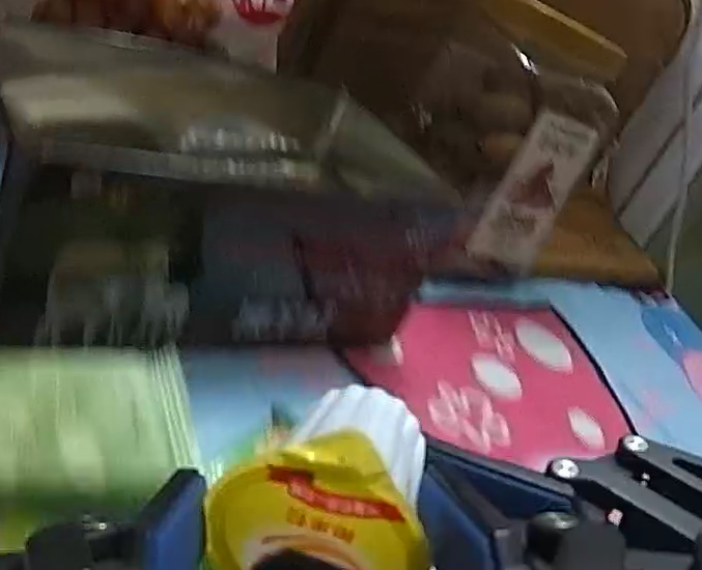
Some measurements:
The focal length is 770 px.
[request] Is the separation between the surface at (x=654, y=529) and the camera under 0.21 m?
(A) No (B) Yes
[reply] (B) Yes
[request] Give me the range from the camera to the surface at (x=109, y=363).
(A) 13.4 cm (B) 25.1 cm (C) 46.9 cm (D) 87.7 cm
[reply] (B) 25.1 cm
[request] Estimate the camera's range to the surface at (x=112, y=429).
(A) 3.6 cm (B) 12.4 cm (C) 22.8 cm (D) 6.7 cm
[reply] (C) 22.8 cm
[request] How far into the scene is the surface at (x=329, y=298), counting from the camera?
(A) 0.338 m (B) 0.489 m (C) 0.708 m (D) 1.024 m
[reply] (A) 0.338 m
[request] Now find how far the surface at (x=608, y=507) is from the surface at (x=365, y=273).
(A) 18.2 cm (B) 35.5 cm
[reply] (A) 18.2 cm
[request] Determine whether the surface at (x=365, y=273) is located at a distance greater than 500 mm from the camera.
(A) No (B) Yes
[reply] (A) No
